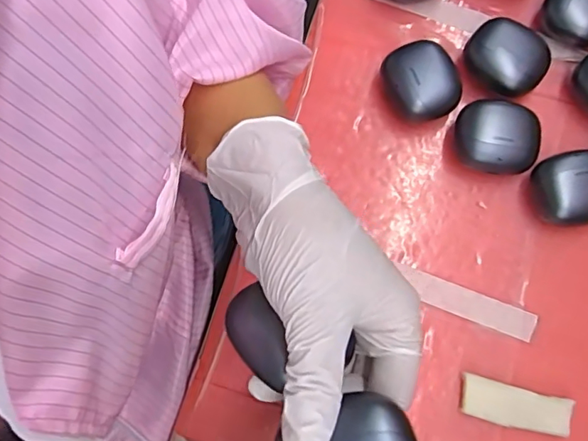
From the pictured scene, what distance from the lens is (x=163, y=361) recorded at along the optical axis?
14.33 inches

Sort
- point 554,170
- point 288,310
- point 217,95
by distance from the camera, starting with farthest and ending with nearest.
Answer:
point 554,170 → point 217,95 → point 288,310

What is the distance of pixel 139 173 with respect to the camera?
0.619 ft

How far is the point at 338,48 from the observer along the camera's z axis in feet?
1.293

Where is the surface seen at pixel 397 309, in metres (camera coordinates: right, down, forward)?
(0.044, 0.037, 0.213)

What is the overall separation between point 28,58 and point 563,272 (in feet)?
1.128

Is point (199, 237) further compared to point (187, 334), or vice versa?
point (199, 237)

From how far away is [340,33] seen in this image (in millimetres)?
397

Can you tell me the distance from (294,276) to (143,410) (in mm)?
224

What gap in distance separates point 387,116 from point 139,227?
23.4cm

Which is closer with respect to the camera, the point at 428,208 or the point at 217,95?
the point at 217,95

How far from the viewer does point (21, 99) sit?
0.481ft

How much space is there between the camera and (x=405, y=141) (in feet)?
1.224

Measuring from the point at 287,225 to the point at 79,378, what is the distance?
10.3cm

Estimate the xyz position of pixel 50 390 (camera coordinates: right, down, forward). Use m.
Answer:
(-0.092, 0.064, 0.190)

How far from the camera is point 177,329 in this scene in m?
0.362

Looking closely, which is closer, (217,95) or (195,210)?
(217,95)

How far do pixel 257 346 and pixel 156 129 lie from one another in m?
0.103

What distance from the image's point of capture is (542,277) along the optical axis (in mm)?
350

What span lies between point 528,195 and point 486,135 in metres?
0.059

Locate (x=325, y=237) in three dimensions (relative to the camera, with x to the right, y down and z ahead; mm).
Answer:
(13, 7, 205)

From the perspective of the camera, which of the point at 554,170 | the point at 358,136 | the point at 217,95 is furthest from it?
the point at 358,136

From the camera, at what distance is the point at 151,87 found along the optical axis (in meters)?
0.174
